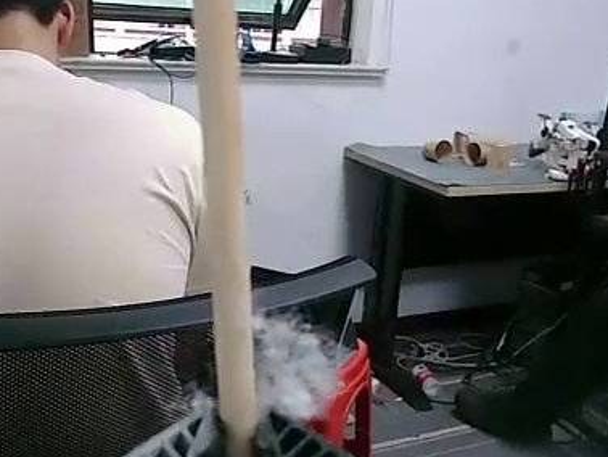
What's the 3D distance the surface at (486, 275) to the surface at (465, 306)? A rough figure will do. Tell me briefly.
Answer: About 11 cm, straight-line.
Tell me how far into the scene the surface at (152, 219) sits, measured from the camera. A rough figure will do. Tell me briefly.
Answer: Looks like 69 cm.
Given 130 cm, is the surface at (58, 409) nearer the camera than that? True or false?
Answer: True.
Identify whichever of the surface at (68, 456) and the surface at (486, 275) lies farther from the camera. Tell me briefly.
Answer: The more distant is the surface at (486, 275).
